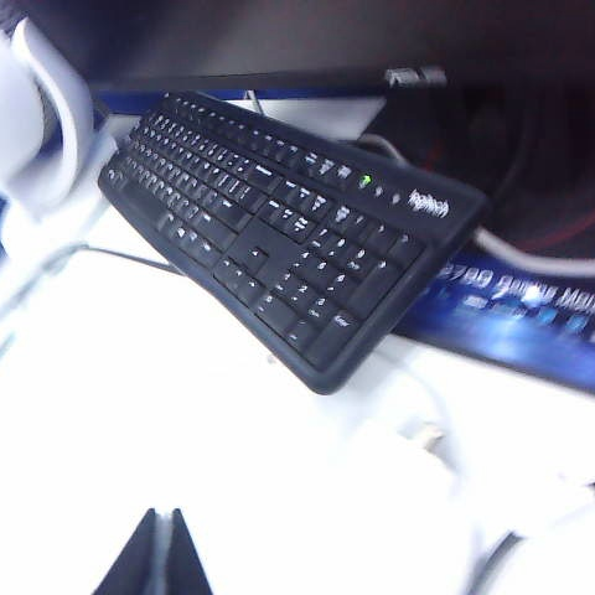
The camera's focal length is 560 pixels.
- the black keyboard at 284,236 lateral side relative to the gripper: right
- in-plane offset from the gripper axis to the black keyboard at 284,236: right: 5 centimetres; down: 9 centimetres
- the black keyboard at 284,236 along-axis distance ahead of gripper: 31 centimetres
